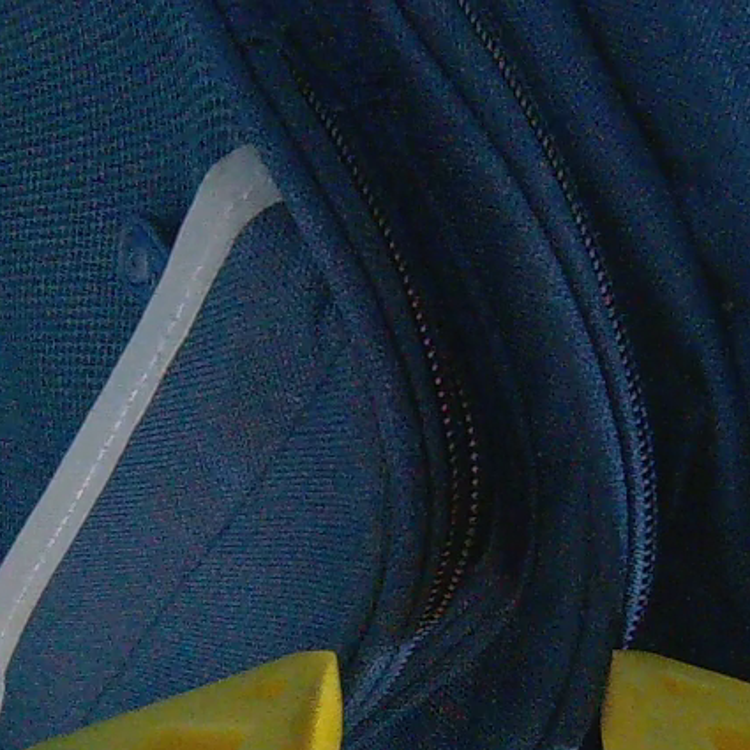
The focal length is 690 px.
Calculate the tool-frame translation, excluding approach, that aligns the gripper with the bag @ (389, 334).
Left: 1.0 centimetres; up: 4.5 centimetres

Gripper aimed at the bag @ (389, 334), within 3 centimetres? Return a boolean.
False

